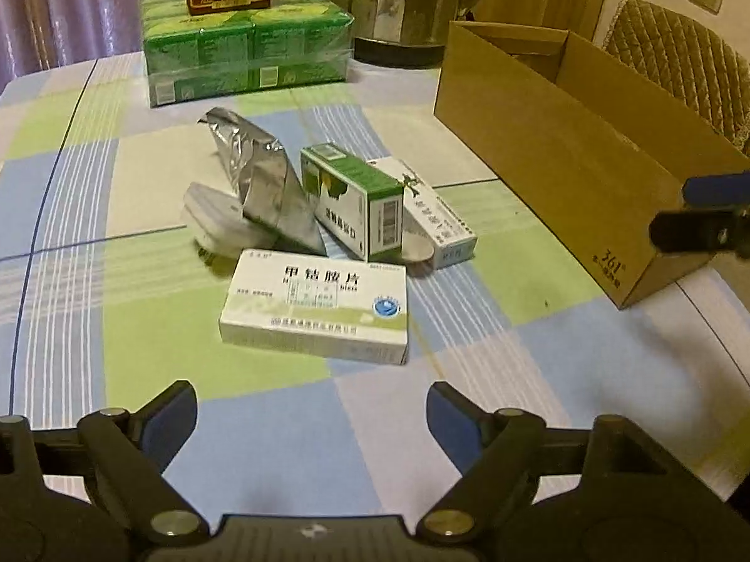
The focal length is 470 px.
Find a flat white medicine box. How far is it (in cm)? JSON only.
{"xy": [316, 310], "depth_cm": 29.3}
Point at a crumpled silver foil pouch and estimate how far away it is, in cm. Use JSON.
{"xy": [260, 178], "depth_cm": 32.8}
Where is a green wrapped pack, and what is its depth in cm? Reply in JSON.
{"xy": [241, 47], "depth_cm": 49.2}
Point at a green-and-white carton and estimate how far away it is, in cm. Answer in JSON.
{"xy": [357, 200], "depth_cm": 30.9}
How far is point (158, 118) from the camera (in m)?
0.495
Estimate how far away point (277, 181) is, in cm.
33.8
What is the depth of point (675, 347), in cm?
30.6
